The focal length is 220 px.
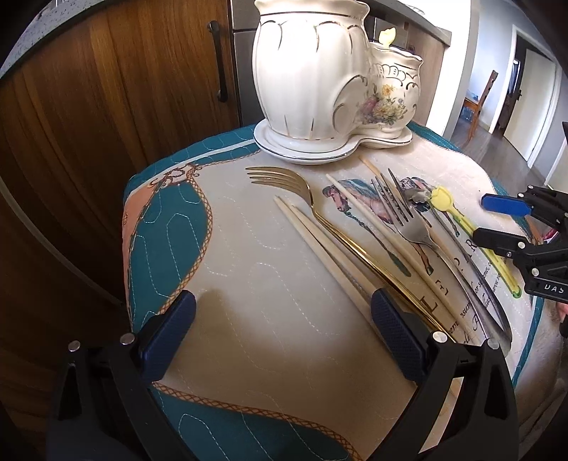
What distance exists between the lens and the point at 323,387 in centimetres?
8.9

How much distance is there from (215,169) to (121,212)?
0.959 feet

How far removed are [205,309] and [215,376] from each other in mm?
40

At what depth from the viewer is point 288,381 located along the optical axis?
92mm

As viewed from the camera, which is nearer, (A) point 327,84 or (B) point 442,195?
(A) point 327,84

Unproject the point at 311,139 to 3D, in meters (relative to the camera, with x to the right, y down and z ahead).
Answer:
(0.025, -0.076, 0.166)

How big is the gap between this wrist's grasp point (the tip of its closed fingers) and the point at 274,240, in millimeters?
33

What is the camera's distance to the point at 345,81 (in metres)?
0.12

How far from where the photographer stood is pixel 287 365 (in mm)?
98

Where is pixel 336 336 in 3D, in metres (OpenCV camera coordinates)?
(0.030, 0.056, 0.106)

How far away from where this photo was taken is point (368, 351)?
3.93 inches

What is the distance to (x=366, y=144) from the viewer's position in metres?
0.21

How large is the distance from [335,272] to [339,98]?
4.68 inches

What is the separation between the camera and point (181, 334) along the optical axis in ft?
0.30

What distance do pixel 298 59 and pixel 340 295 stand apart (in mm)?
150

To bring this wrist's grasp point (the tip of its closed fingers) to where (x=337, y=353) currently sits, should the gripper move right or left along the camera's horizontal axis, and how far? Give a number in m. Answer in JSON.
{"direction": "right", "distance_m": 0.030}

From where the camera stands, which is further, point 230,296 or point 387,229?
point 387,229

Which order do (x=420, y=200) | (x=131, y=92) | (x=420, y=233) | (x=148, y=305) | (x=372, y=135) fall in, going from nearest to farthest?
(x=148, y=305), (x=420, y=233), (x=420, y=200), (x=372, y=135), (x=131, y=92)

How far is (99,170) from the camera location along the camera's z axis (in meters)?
0.26

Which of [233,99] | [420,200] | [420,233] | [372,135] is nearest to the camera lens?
[420,233]

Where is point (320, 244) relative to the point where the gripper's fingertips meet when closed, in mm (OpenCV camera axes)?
(26, -27, 13)

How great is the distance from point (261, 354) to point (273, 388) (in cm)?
2.0

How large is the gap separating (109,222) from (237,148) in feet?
1.06

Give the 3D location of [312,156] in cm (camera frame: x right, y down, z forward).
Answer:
(2.5, -6.1, 16.7)

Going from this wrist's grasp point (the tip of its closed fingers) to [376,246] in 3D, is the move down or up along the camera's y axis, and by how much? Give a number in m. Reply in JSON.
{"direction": "up", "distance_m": 0.025}

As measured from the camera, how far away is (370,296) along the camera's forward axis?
119 mm

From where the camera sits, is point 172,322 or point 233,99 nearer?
point 172,322
